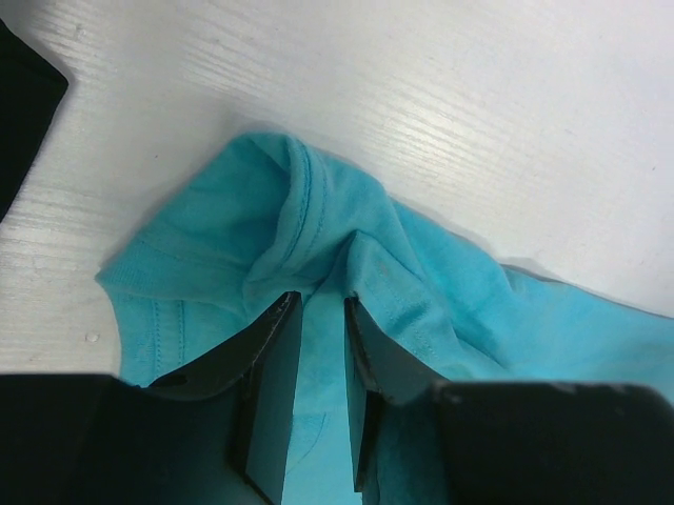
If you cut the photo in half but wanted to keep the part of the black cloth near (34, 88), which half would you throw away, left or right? right
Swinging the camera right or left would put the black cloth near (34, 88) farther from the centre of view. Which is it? right
